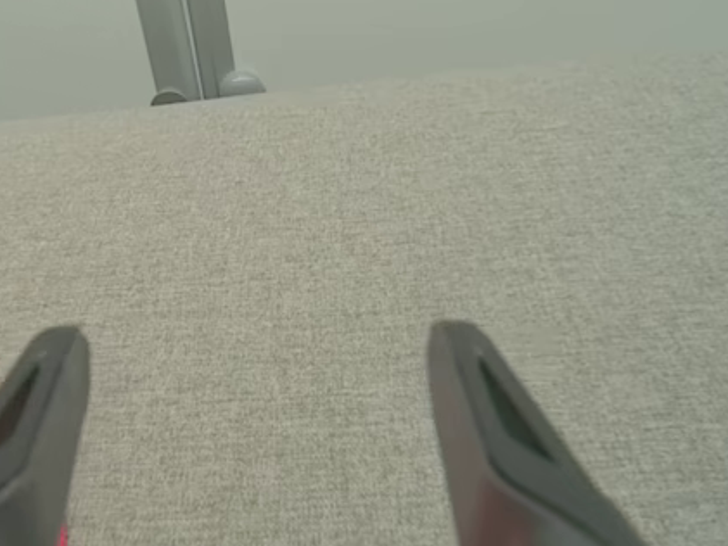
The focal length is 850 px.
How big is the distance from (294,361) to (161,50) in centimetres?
53.9

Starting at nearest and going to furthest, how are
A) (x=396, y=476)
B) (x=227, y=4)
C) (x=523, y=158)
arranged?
1. (x=396, y=476)
2. (x=523, y=158)
3. (x=227, y=4)

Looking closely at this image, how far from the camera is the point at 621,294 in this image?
0.833 ft

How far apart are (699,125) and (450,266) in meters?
0.13

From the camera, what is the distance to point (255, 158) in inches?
13.32

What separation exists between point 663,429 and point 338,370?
7.9 centimetres

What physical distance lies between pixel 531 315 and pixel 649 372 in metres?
0.03

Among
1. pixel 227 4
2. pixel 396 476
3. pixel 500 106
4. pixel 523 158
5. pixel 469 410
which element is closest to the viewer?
pixel 469 410

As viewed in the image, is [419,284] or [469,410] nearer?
[469,410]

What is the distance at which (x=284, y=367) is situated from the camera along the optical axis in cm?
23.1

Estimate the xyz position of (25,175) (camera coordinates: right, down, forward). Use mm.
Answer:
(-141, -41, 339)

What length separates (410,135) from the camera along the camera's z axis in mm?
346

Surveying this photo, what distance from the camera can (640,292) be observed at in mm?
255

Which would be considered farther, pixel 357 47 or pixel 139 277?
pixel 357 47

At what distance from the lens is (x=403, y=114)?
367 millimetres

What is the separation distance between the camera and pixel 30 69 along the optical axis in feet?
2.30

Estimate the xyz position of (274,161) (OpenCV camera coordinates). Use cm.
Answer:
(-3.6, -4.4, 33.4)

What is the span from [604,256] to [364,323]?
7.8 centimetres

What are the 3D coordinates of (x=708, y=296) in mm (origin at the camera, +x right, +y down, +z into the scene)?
(94, 7, 254)

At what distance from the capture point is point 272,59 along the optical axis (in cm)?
72.7

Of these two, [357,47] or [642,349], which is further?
[357,47]

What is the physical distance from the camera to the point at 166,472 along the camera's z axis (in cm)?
20.3
